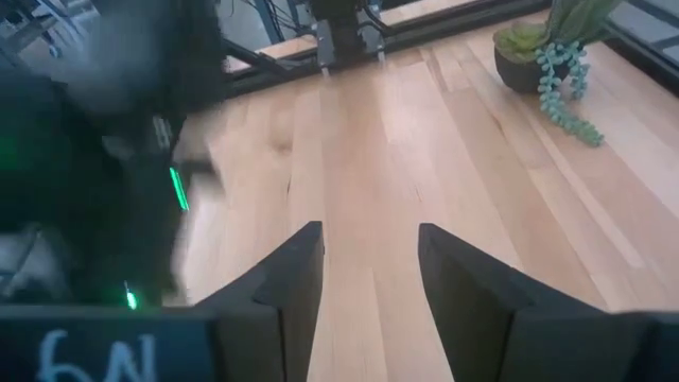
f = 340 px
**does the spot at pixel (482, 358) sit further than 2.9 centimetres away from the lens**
Yes

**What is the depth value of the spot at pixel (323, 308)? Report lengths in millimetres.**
Roughly 335 millimetres

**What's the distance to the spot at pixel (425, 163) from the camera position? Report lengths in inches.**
Roughly 16.7 inches

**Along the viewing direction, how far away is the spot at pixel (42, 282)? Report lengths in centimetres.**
Roughly 12.7 centimetres

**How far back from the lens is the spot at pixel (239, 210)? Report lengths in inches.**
Roughly 18.1 inches

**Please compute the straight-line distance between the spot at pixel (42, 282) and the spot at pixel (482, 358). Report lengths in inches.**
Roughly 5.9 inches

